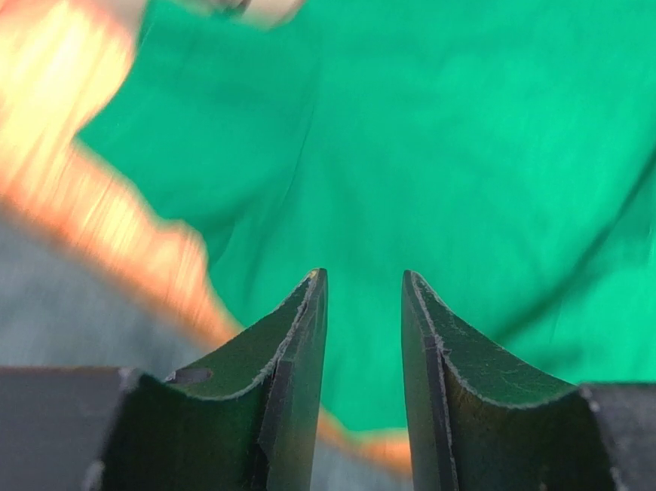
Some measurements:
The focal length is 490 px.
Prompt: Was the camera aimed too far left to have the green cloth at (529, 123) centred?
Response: yes

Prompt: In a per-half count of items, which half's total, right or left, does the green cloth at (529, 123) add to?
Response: right

